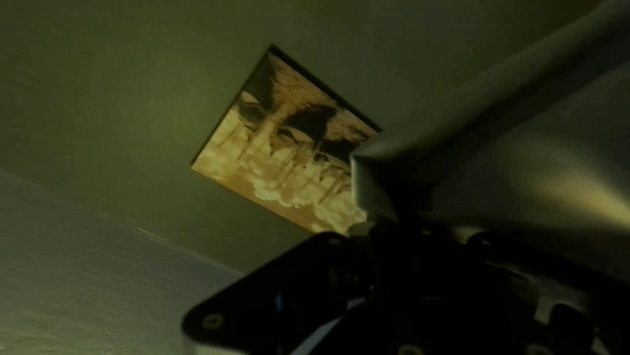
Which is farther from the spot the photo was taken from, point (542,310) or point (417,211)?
Point (417,211)

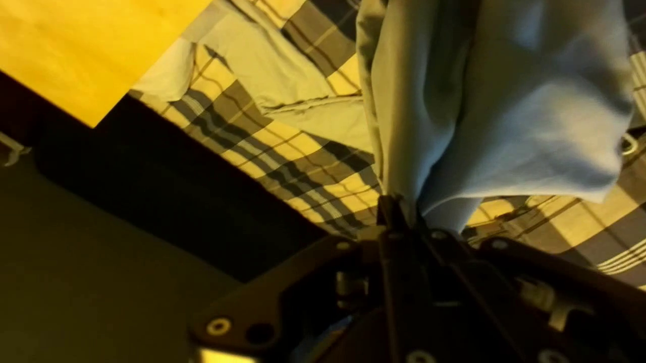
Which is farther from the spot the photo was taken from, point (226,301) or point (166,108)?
Point (166,108)

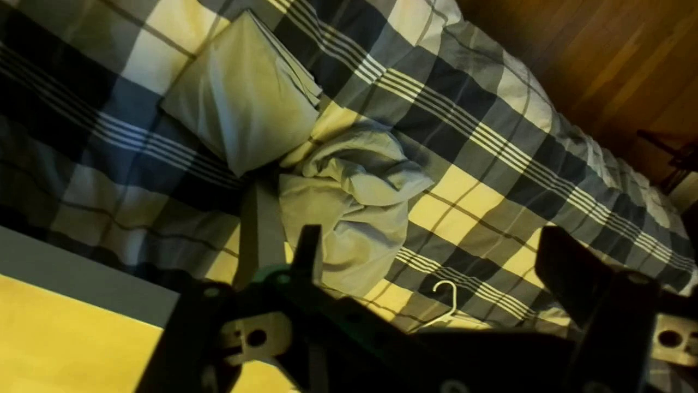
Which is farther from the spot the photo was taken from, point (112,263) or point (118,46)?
Point (112,263)

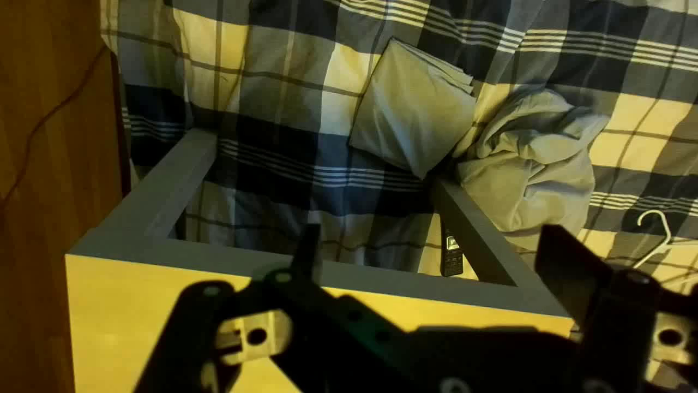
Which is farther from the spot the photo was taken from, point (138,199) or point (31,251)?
Point (31,251)

